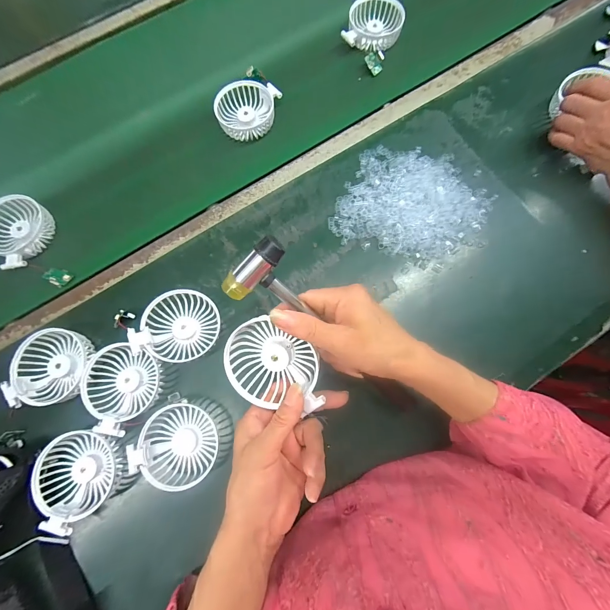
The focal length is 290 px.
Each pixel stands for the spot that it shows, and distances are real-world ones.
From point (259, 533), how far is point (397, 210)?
1.278 ft

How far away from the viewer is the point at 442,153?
43.4 cm

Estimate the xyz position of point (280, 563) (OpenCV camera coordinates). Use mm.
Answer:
(-24, 250, 281)

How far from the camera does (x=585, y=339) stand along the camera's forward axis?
1.237ft

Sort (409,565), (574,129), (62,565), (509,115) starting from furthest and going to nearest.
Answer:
(509,115) > (574,129) > (62,565) > (409,565)

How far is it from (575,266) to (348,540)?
0.45m

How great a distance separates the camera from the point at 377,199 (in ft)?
1.33

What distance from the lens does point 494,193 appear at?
41.8 centimetres

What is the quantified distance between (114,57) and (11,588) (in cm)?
71.7

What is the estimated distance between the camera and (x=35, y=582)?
0.31m

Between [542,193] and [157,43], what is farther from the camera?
[157,43]

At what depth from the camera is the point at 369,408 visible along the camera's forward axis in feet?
1.24

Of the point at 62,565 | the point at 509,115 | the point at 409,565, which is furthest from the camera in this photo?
the point at 509,115

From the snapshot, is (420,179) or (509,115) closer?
(420,179)

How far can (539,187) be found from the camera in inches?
16.84

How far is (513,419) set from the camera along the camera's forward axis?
0.24 m

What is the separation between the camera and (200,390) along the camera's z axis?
0.38 meters

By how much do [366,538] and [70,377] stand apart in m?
0.38

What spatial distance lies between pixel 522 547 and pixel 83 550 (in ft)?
1.44

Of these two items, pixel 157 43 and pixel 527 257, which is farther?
pixel 157 43

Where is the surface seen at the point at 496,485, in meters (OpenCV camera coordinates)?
(0.168, 0.158, 0.254)

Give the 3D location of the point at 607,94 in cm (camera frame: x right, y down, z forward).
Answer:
(37.6, -26.2, 36.2)

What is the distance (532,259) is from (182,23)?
68.2 centimetres
